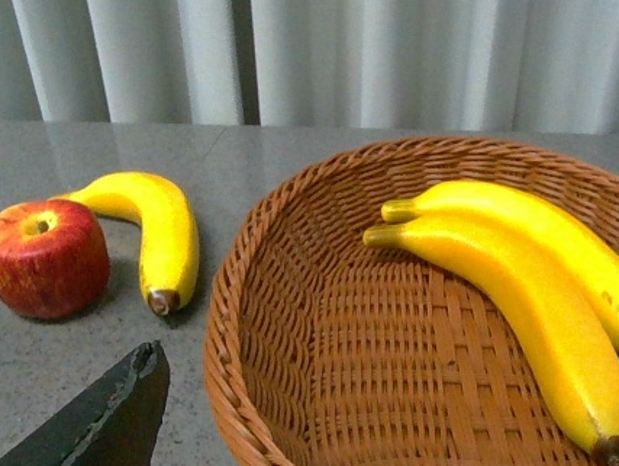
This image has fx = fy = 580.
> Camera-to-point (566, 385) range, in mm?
257 mm.
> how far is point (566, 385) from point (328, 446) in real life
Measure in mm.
112 mm.
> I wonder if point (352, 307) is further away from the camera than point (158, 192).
No.
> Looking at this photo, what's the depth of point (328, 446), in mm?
264 mm.
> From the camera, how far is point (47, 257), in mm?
340 mm.
